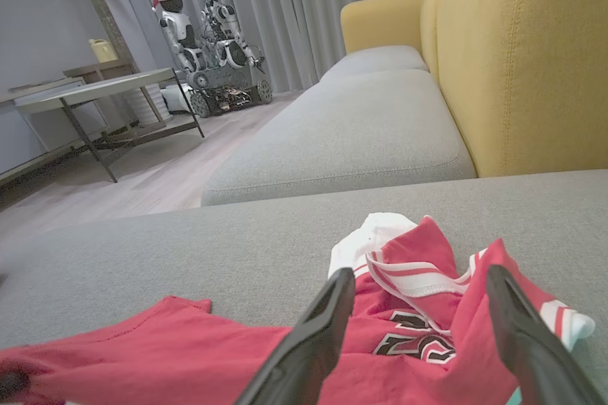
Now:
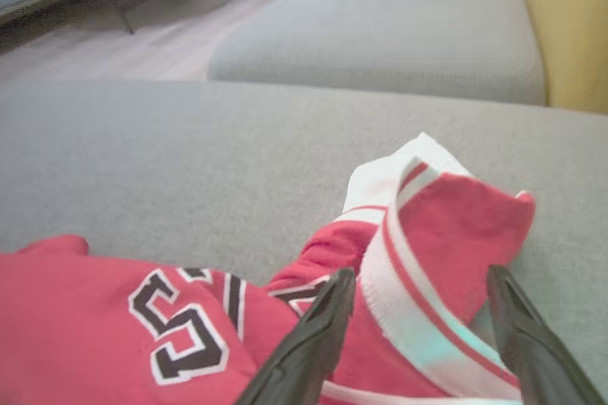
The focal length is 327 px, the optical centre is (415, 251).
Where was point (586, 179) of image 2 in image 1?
[498, 218]
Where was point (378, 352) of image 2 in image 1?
[367, 326]
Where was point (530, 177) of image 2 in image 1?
[458, 224]
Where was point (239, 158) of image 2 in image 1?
[250, 251]
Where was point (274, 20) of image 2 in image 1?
[253, 154]
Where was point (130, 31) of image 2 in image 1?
[114, 180]
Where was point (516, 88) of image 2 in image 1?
[450, 169]
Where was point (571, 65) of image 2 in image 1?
[485, 146]
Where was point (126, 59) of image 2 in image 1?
[112, 204]
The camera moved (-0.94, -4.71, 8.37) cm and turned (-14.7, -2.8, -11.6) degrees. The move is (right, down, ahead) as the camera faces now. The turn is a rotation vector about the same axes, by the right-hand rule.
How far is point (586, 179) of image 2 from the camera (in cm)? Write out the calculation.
In image 1: (498, 218)
Lens distortion: small
With the camera's turn undone = (498, 218) rotated by (14.7, 2.8, 11.6) degrees = (534, 149)
Shift in x = 534 - 586 = -52 px
Pixels from centre = 534 - 415 = 119 px
Depth = (focal length · move right - pixels from centre · move ahead) / shift = (327 · (-0.94) - 119 · 8.37) / (-52) = (-307.38 - 996.03) / (-52) = -1303.41 / (-52) = 25.1 cm
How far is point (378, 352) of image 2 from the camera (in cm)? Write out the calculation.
In image 1: (367, 326)
Lens distortion: small
With the camera's turn undone = (367, 326) rotated by (14.7, 2.8, 11.6) degrees = (379, 232)
Shift in y = 232 - 352 = -120 px
Pixels from centre = 232 - 251 = -19 px
Depth = (focal length · move down - pixels from centre · move ahead) / shift = (327 · (-4.71) - (-19) · 8.37) / (-120) = (-1540.17 - (-159.03)) / (-120) = -1381.14 / (-120) = 11.5 cm
